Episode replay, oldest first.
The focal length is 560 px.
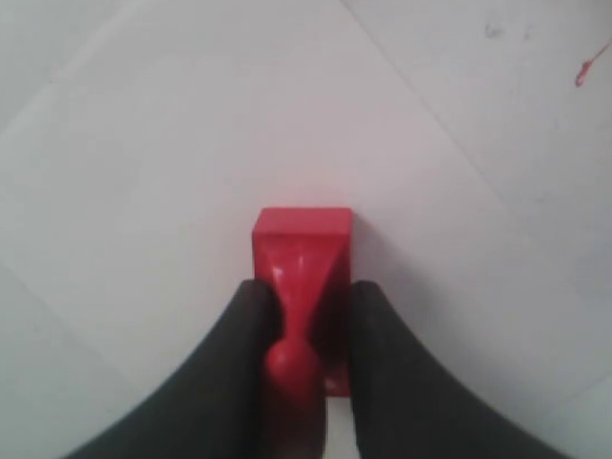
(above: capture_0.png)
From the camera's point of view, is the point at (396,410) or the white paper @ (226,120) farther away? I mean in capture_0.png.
The white paper @ (226,120).

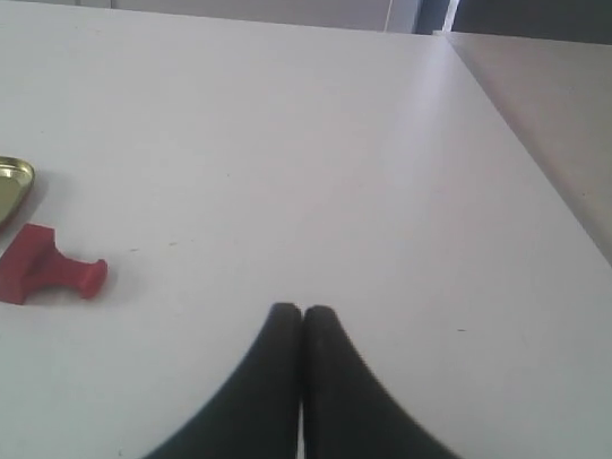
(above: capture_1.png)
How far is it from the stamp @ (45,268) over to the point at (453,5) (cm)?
Roughly 68.5 cm.

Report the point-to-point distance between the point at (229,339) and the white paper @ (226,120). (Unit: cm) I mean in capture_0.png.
Roughly 5.1 cm.

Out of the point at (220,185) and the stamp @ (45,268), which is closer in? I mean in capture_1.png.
The stamp @ (45,268).

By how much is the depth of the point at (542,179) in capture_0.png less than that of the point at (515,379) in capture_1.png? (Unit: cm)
19.5 cm.

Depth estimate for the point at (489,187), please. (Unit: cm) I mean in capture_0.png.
Roughly 11.7 cm.

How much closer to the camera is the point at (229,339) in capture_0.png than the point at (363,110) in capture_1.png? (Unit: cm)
43.5 cm.

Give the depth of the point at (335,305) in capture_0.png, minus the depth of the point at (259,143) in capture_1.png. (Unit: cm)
-36.0 cm.

